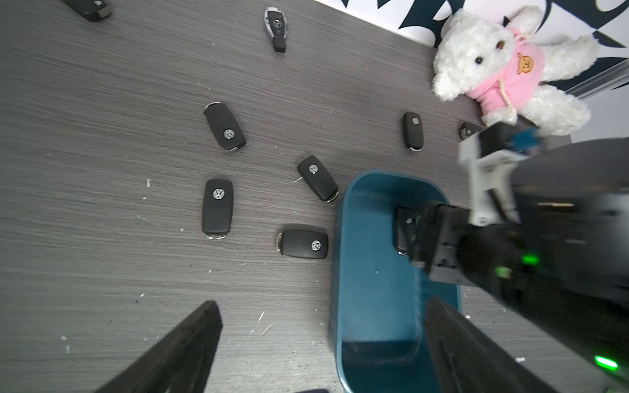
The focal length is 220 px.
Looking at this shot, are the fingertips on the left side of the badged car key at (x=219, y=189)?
nope

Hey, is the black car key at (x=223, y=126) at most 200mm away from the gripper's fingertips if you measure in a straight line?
nope

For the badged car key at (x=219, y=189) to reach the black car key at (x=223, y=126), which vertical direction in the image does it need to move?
up

